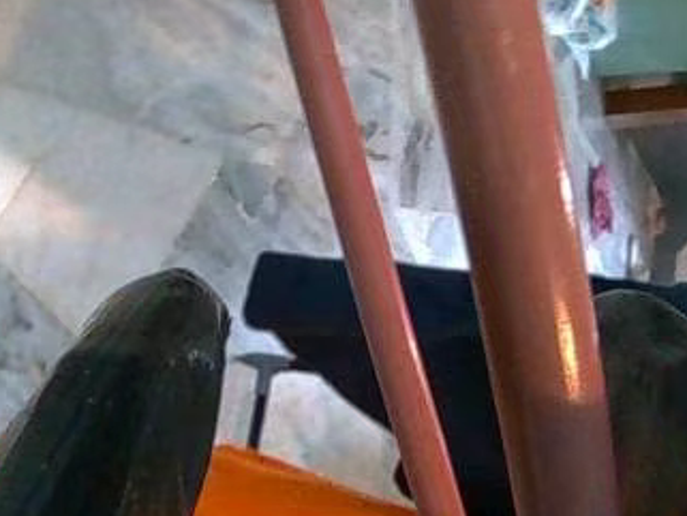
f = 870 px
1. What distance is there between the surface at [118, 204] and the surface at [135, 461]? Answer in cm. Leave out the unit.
97.5
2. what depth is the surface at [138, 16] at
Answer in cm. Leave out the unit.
103.5
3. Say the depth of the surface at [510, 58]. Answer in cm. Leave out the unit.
6.4
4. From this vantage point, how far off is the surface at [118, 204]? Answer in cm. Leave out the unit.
100.5
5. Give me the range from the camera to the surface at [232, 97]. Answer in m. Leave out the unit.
1.184
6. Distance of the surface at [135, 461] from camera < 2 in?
no
